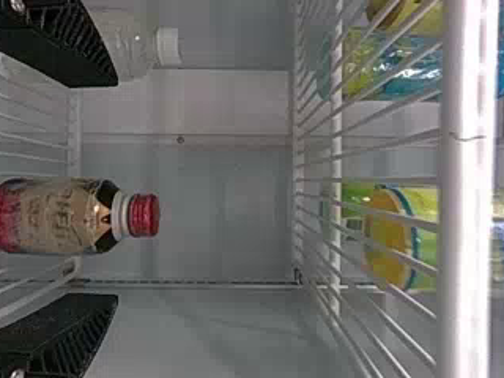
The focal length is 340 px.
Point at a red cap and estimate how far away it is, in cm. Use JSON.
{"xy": [144, 202], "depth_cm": 28.5}
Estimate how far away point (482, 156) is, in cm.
10.4
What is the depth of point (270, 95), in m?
0.44
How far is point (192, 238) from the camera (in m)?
0.46
